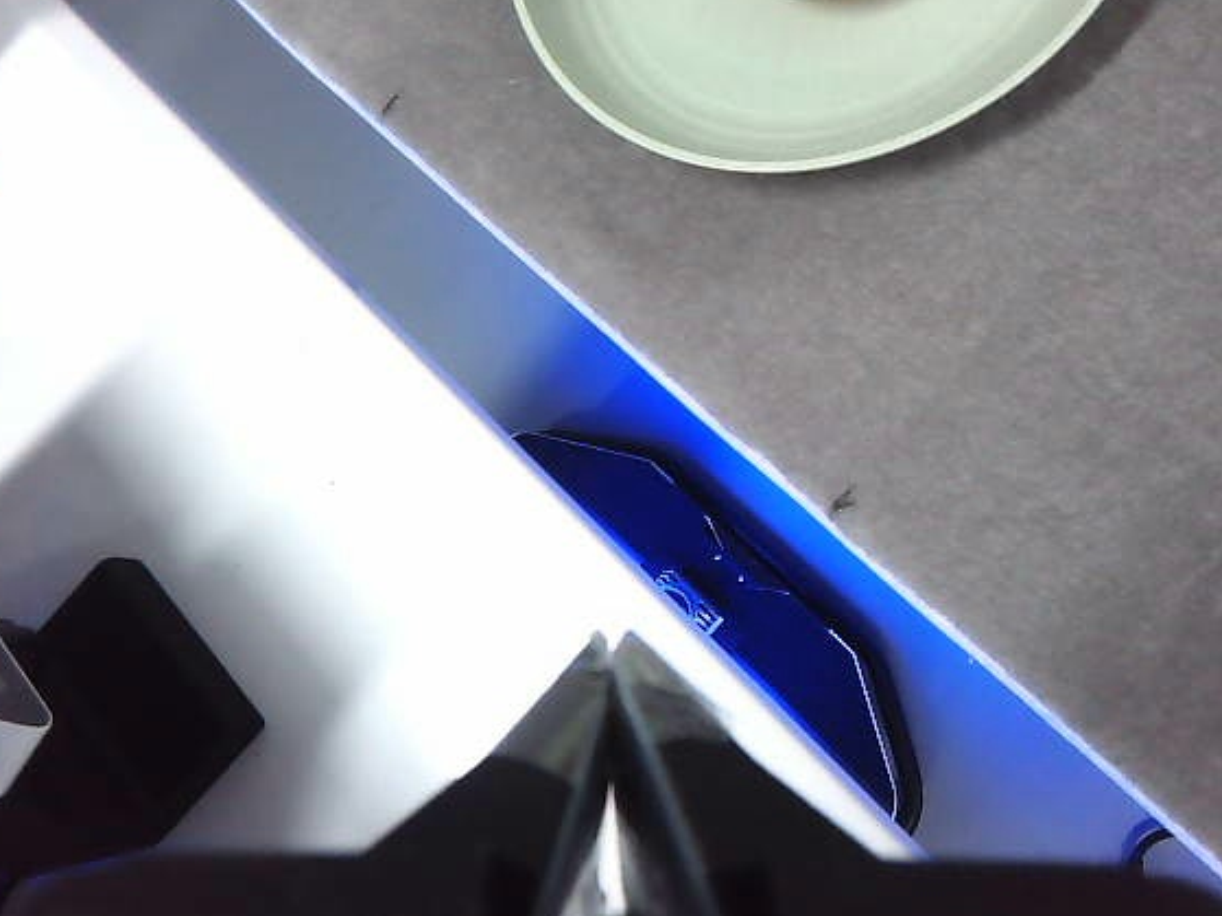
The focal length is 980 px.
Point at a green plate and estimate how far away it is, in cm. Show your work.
Pixel: (772, 73)
Endpoints: (541, 63), (1046, 63)
Apparent size = 1046 - 541 = 505 px
Real size ~ 15.4 cm
Depth = focal length * real size / apparent size = 980 * 15.4 / 505 = 29.9 cm
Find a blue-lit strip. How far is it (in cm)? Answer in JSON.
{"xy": [685, 545], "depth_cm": 99.5}
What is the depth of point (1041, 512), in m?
0.280
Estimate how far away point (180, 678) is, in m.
0.360
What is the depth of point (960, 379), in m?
0.292
